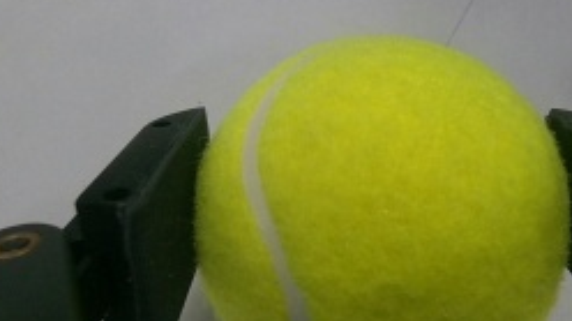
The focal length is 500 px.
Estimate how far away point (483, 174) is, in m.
0.079
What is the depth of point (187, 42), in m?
0.148
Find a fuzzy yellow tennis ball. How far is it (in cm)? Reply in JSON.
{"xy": [381, 181], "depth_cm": 7.6}
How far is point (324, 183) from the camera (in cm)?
7.8
